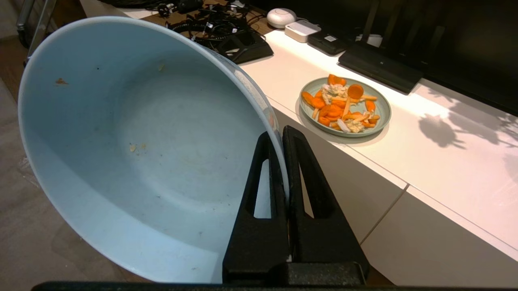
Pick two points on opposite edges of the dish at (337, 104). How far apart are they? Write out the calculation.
Physical size ≈ 19.6 cm
Edge pixels: (299, 95), (389, 118)
Size in the image = √((389 - 299)² + (118 - 95)²) = 93 px
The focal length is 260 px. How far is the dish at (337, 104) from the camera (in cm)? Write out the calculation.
Depth = focal length · physical size / size in the image = 260 · 19.6 / 93 = 54.8 cm
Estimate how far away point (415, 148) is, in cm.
51.6
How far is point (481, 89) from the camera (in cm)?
63.8
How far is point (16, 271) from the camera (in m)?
0.725
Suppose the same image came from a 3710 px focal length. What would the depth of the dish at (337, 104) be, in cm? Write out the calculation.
Depth = focal length · physical size / size in the image = 3710 · 19.6 / 93 = 781.9 cm
